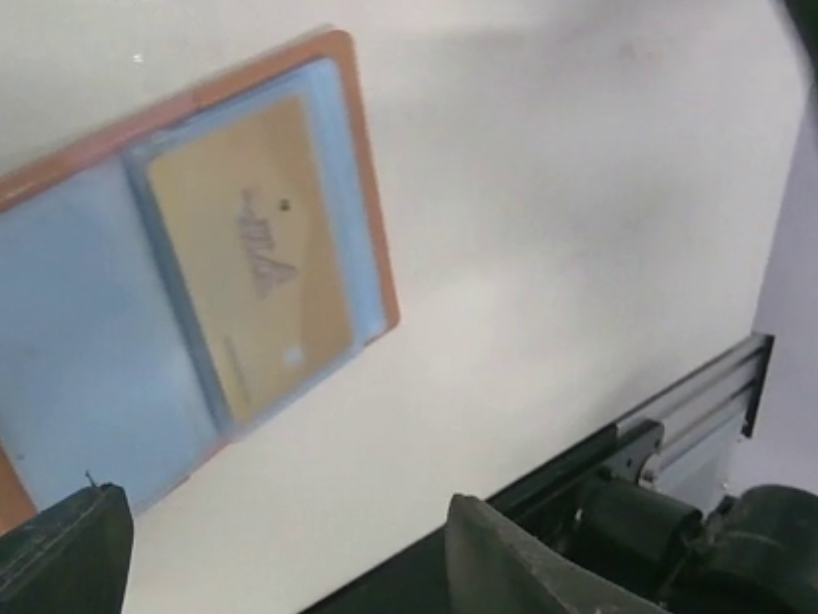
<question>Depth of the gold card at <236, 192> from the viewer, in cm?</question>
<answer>22.6 cm</answer>
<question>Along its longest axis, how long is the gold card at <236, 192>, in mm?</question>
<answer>85 mm</answer>
